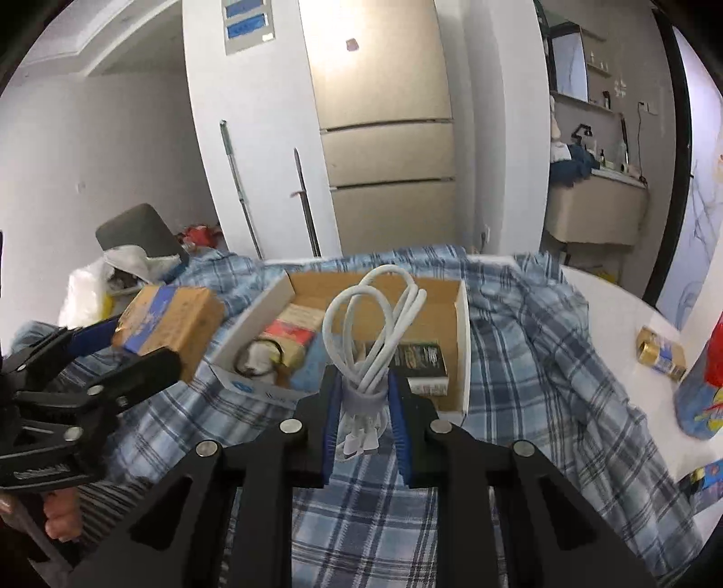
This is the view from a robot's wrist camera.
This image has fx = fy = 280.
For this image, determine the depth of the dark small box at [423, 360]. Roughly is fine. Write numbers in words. Eight inches
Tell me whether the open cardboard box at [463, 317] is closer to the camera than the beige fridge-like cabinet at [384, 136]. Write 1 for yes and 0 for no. 1
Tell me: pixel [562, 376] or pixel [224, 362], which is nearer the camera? Pixel [562, 376]
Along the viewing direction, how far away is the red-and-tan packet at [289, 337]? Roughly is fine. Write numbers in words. Eleven inches
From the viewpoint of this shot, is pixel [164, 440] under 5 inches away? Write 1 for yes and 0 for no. 0
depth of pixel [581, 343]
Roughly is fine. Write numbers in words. Eight inches
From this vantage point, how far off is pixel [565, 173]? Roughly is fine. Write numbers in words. Thirty-six inches
